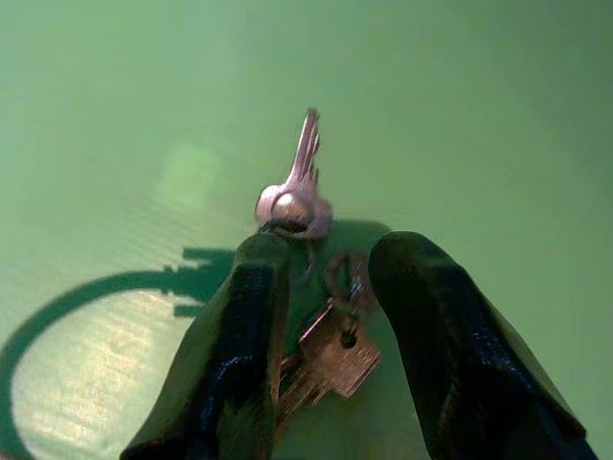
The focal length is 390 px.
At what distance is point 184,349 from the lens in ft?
0.214

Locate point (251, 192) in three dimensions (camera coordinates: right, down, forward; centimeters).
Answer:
(-1.8, -1.1, 12.9)

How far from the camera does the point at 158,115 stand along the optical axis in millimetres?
129

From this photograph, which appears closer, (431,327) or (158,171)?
(431,327)

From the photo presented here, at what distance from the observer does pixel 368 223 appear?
135 millimetres

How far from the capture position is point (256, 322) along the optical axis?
6.4 cm

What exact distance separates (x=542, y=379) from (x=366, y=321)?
0.070m

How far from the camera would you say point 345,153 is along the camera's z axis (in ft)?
0.459

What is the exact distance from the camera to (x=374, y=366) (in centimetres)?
11.3

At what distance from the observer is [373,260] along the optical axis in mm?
103

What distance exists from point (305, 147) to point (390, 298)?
65mm

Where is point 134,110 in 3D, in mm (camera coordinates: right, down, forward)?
(-57, -38, 128)

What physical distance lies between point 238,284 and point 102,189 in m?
0.075

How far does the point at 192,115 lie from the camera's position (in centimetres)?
13.2

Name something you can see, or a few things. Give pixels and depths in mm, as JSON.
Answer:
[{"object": "keys", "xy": [320, 336], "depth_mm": 115}]

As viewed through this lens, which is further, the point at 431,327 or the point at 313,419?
the point at 313,419

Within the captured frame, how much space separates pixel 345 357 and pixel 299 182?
0.058m
